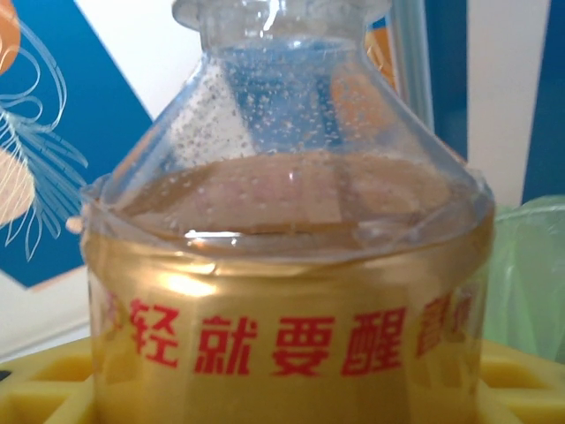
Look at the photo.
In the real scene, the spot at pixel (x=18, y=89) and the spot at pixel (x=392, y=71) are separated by fifty-four centimetres, point to point.
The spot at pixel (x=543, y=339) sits thirty centimetres from the camera.
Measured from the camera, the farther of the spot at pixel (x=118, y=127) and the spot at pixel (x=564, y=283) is the spot at pixel (x=118, y=127).
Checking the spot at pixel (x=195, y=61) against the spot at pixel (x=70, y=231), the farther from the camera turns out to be the spot at pixel (x=70, y=231).
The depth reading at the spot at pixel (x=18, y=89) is forty-seven centimetres.
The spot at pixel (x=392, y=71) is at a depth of fifty-five centimetres.
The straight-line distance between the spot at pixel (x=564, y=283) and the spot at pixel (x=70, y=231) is seventy centimetres.
